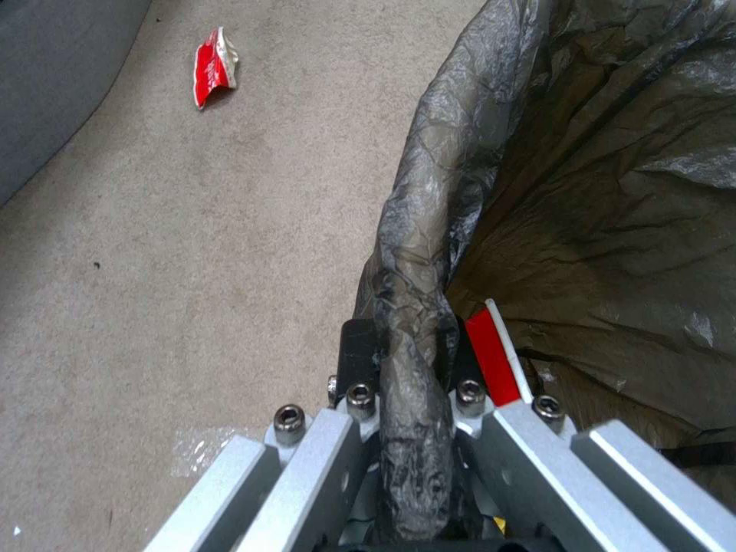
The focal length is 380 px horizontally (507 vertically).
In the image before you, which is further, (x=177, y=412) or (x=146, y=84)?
(x=146, y=84)

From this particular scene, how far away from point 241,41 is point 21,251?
0.52 m

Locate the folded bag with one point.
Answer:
(418, 254)

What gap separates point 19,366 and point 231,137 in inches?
15.82

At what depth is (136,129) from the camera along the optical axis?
686 mm

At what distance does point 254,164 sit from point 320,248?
0.19 meters

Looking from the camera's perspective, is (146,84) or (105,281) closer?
(105,281)

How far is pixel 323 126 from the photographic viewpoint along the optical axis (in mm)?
711

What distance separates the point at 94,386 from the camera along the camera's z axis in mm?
474

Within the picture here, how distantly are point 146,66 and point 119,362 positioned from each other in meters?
0.52

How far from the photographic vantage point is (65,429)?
44.9 centimetres

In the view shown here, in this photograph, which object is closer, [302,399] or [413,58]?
[302,399]

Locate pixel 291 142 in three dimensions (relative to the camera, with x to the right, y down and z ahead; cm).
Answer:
(-13.7, -18.8, 68.8)

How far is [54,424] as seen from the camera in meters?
0.45

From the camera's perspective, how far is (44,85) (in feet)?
1.91

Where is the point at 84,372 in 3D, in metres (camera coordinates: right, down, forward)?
(-0.366, 0.092, 0.482)

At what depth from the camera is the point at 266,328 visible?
51.1 cm

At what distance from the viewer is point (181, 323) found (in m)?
0.52
